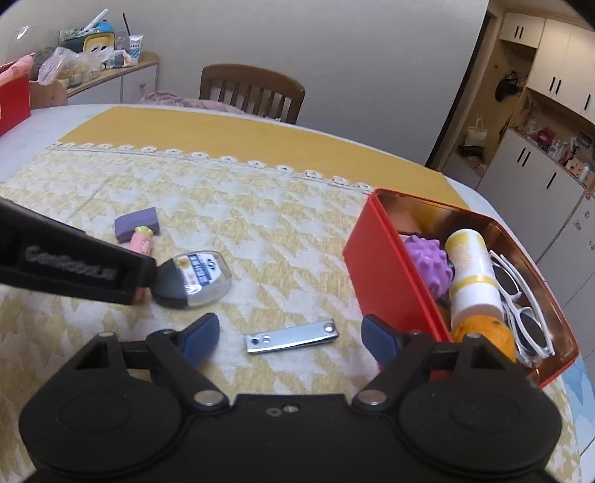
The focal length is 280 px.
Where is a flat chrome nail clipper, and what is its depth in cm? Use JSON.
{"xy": [292, 337], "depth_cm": 16.2}
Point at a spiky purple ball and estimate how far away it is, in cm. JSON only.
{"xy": [427, 260], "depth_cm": 17.5}
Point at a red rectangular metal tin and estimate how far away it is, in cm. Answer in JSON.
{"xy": [376, 271], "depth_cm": 18.3}
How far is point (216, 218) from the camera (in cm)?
23.4
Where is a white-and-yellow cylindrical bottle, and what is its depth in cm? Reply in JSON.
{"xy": [470, 275], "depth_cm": 18.6}
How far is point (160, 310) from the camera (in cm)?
15.8
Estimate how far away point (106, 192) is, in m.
0.223
